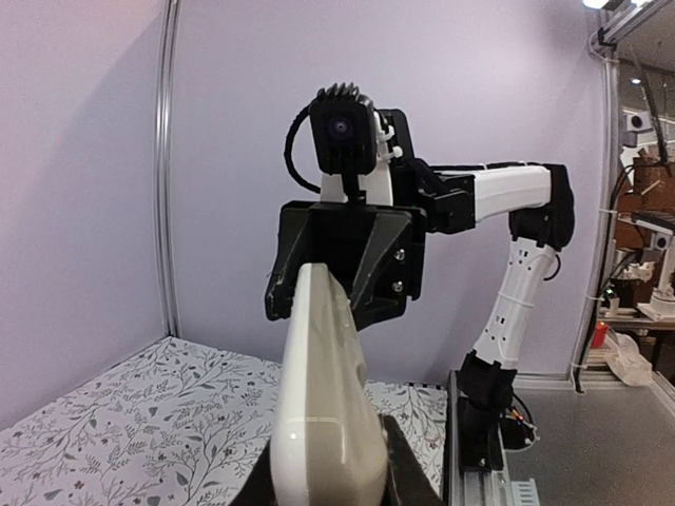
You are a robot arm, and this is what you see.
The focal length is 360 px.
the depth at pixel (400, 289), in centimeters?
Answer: 21.9cm
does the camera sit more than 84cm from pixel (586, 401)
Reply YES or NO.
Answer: NO
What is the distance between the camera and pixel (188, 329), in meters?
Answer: 0.921m
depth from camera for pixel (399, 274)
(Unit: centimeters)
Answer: 21.8cm
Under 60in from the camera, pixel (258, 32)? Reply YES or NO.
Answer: YES
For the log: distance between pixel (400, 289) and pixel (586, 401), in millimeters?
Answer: 661mm
